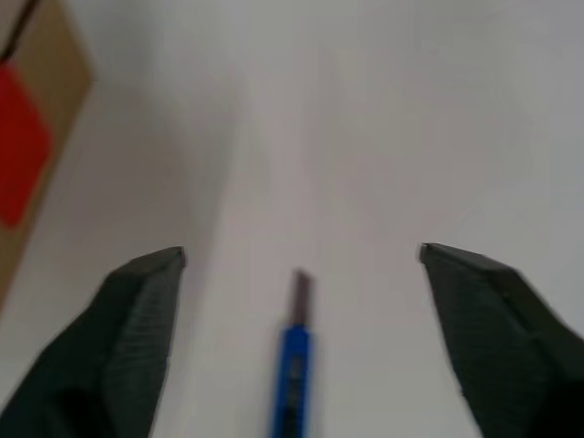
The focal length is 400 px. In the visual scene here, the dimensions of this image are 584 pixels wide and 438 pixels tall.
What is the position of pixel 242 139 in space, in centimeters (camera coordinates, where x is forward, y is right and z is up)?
(21.1, -2.6, 4.2)

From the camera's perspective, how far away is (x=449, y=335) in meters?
0.09

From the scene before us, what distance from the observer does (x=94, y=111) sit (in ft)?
0.70

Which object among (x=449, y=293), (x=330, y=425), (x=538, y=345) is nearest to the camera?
(x=538, y=345)

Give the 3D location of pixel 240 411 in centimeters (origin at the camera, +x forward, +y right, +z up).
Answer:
(15.8, -2.1, -7.8)

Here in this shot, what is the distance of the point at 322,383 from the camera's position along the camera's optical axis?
16.3 centimetres

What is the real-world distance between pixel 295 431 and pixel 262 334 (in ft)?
0.13

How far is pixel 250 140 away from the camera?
0.21 metres

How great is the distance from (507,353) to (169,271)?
68 millimetres

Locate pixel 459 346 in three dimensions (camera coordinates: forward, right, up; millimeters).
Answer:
(82, 35, -26)

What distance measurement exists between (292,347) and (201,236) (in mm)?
68

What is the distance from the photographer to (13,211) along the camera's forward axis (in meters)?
0.17

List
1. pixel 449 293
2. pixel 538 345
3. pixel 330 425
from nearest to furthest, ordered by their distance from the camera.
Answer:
pixel 538 345 → pixel 449 293 → pixel 330 425

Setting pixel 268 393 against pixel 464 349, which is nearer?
pixel 464 349

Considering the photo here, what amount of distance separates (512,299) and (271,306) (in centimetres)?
12.1

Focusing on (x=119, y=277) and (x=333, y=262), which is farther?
(x=333, y=262)

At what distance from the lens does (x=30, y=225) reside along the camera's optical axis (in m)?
0.18

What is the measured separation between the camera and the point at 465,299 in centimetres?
8.0

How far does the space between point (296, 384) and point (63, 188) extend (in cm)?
14.7

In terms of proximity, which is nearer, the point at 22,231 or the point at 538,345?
the point at 538,345

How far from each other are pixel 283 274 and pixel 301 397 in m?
0.05

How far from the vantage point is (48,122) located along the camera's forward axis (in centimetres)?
18.5

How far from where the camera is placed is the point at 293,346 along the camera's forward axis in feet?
0.54
